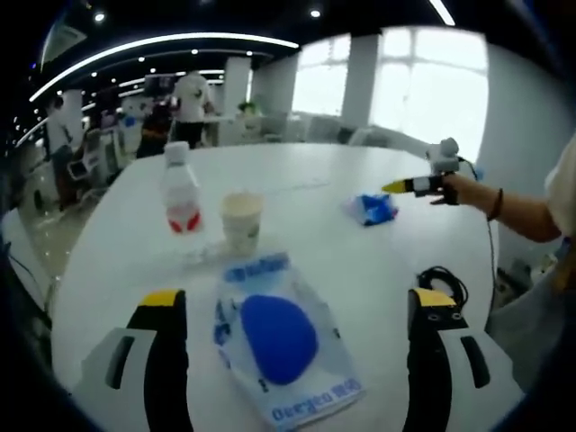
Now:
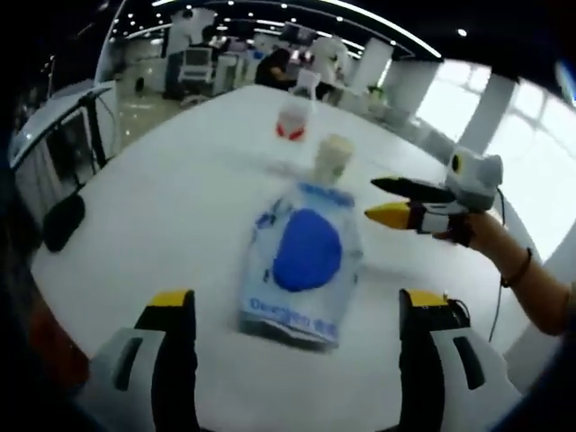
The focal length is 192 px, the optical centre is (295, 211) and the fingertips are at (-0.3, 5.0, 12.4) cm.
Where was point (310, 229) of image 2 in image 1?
[267, 314]
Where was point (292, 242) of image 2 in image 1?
[260, 339]
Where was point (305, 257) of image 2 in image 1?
[282, 346]
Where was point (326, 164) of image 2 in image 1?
[239, 233]
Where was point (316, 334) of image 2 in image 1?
[341, 400]
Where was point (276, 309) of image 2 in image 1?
[298, 406]
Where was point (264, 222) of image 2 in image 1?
[221, 336]
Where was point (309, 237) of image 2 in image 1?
[271, 322]
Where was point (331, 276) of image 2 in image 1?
[316, 345]
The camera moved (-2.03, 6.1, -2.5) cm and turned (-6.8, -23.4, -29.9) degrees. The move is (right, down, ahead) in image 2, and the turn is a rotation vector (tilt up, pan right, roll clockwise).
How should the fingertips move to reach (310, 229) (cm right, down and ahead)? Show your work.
Match in image 1: (267, 314)
Lens distortion: too large to triangulate
Estimated depth ≈ 23.1 cm
Right of the camera = (x − centre x) × depth / focal length = (310 − 295) × 23.1 / 192 = 1.8 cm
Down from the camera = (y − centre y) × depth / focal length = (229 − 211) × 23.1 / 192 = 2.2 cm
Offset = (right, down, depth) − fingertips = (1.8, 2.2, 23.1) − (-0.3, 5.0, 12.4) = (2.1, -2.8, 10.7) cm
Is that point where the fingertips would close? no
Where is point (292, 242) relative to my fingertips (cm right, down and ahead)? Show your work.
Match in image 1: (260, 339)
Lens distortion: too large to triangulate
Estimated depth ≈ 21.4 cm
Right of the camera = (x − centre x) × depth / focal length = (292 − 295) × 21.4 / 192 = -0.3 cm
Down from the camera = (y − centre y) × depth / focal length = (242 − 211) × 21.4 / 192 = 3.5 cm
Offset = (right, down, depth) − fingertips = (-0.3, 3.5, 21.4) − (-0.3, 5.0, 12.4) = (0.0, -1.5, 9.0) cm
Is that point where the fingertips would close? no
